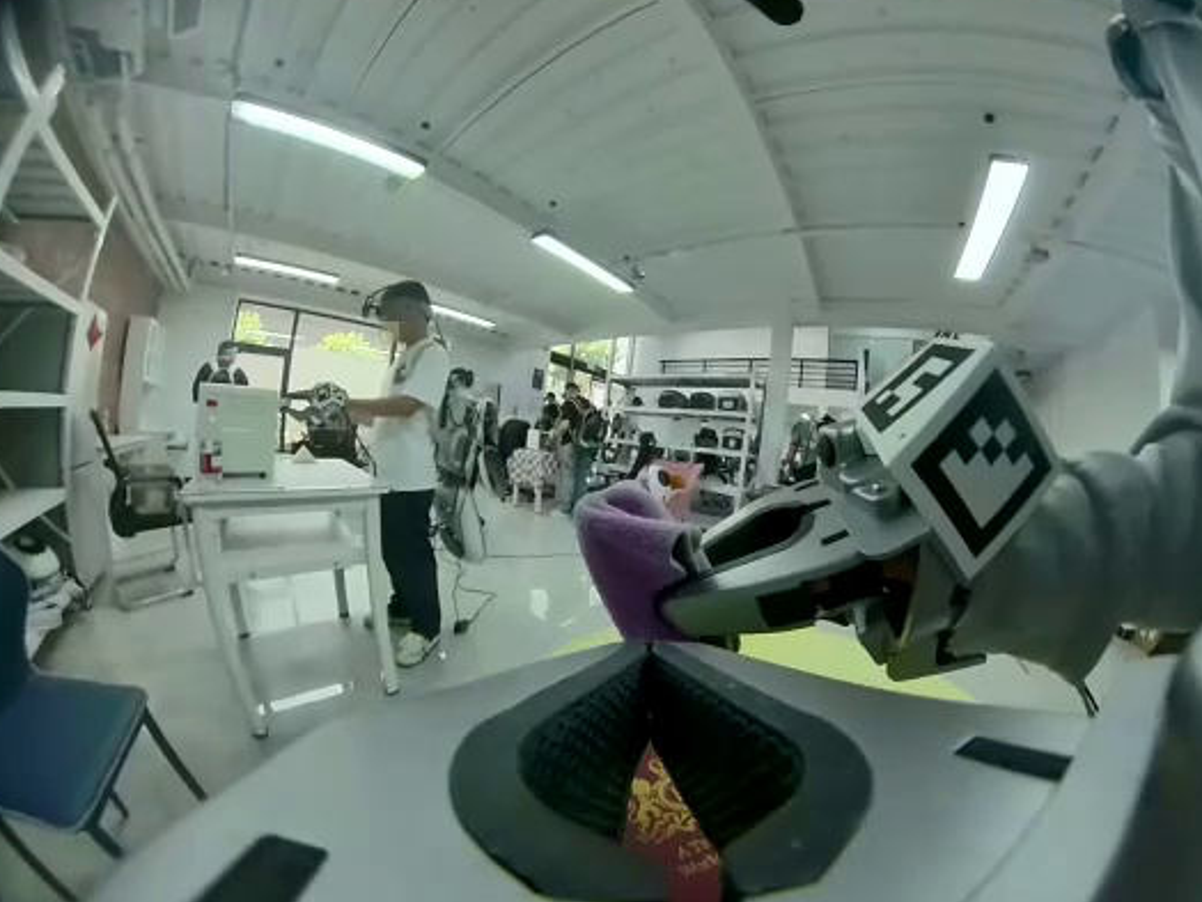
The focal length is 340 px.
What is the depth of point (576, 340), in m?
4.94
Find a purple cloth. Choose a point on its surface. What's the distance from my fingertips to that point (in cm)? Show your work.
Where the fingertips would meet: pixel (663, 632), depth ~ 11.0 cm
Purple cloth: pixel (636, 551), depth ~ 16.7 cm
Ahead = object depth - fingertip depth = 16.7 - 11.0 = 5.7 cm
Right of the fingertips ~ -1.0 cm
Down from the fingertips ~ -1.5 cm
Distance = sqrt(ahead**2 + right**2 + down**2) = sqrt(5.7**2 + (-1.0)**2 + (-1.5)**2) = 6.0 cm
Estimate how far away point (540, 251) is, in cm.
319.9
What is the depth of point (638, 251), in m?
3.21
